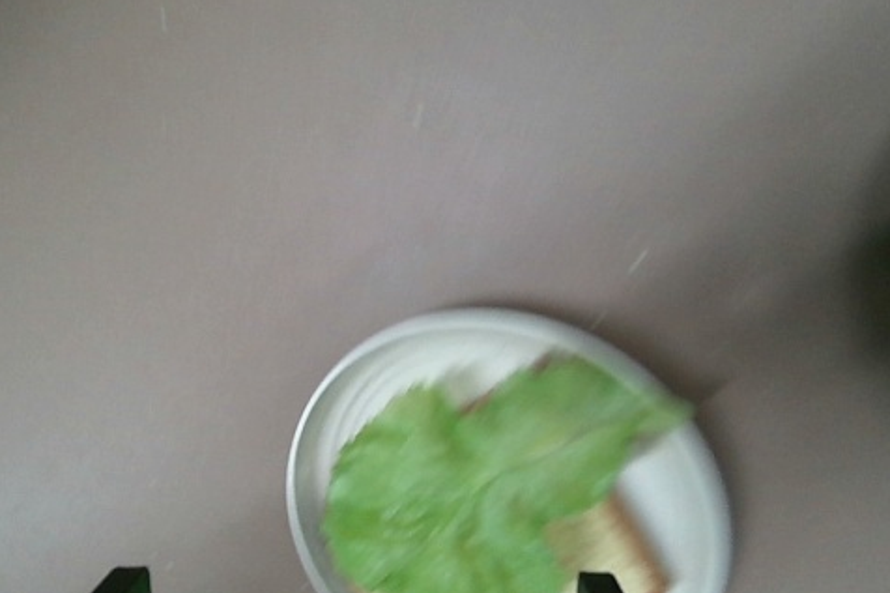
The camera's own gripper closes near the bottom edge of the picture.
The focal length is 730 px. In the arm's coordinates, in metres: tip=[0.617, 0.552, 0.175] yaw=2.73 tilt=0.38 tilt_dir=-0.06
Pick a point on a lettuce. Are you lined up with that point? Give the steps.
Lettuce: pixel (460, 502)
Where the gripper would land: (519, 382)
Gap right in the picture ~ -0.025 m
Gap up in the picture ~ -0.059 m
Picture right, in the arm's axes = (cos(yaw), sin(yaw)) = (cos(2.73), sin(2.73)) = (-0.916, 0.400)
Picture up, in the arm's axes = (-sin(yaw), cos(yaw)) = (-0.400, -0.916)
Move = gap right * picture right + gap up * picture up = -0.025 * (-0.916, 0.400) + (-0.059) * (-0.400, -0.916) = (0.046, 0.044) m
Target = tip + move = (0.617, 0.552) + (0.046, 0.044) = (0.663, 0.596) m
Distance to move = sqrt(0.046**2 + 0.044**2) = 0.064 m
Lined up (within 0.02 m)? 0.064 >= 0.02, so no
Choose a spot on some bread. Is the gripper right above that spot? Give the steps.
Bread: pixel (616, 552)
Where the gripper would land: (519, 382)
Gap right in the picture ~ 0.044 m
Gap up in the picture ~ -0.073 m
Picture right, in the arm's axes = (cos(yaw), sin(yaw)) = (cos(2.73), sin(2.73)) = (-0.916, 0.400)
Picture up, in the arm's axes = (-sin(yaw), cos(yaw)) = (-0.400, -0.916)
Move = gap right * picture right + gap up * picture up = 0.044 * (-0.916, 0.400) + (-0.073) * (-0.400, -0.916) = (-0.011, 0.084) m
Target = tip + move = (0.617, 0.552) + (-0.011, 0.084) = (0.606, 0.636) m
Distance to move = sqrt((-0.011)**2 + 0.084**2) = 0.085 m
Lined up (within 0.02 m)? 0.085 >= 0.02, so no
